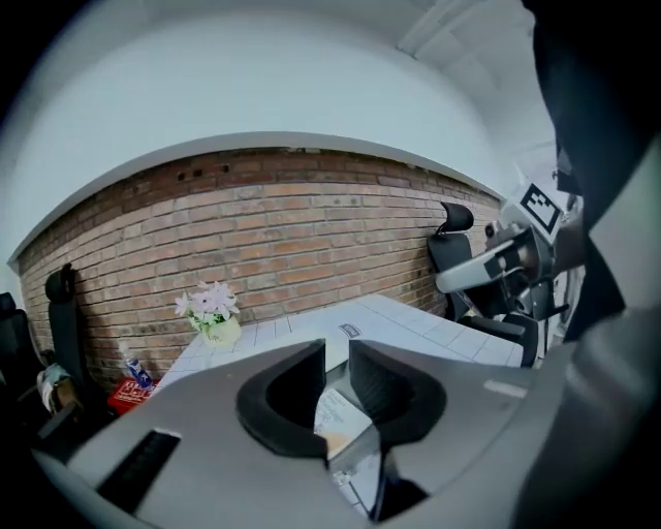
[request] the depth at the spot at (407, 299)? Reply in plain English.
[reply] The camera is separated from the spot at (407, 299) by 84.8 centimetres.
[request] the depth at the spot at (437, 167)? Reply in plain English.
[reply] The camera is separated from the spot at (437, 167) by 77.6 centimetres.
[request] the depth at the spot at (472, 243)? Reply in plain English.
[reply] The camera is separated from the spot at (472, 243) by 110.8 centimetres.
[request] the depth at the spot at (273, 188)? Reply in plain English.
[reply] The camera is separated from the spot at (273, 188) by 57.0 centimetres.
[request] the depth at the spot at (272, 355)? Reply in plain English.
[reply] The camera is separated from the spot at (272, 355) by 7.7 centimetres.
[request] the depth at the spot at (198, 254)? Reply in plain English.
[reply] The camera is separated from the spot at (198, 254) by 48.5 centimetres.
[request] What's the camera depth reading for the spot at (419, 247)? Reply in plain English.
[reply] In this image, the depth of the spot at (419, 247) is roughly 86.3 centimetres.
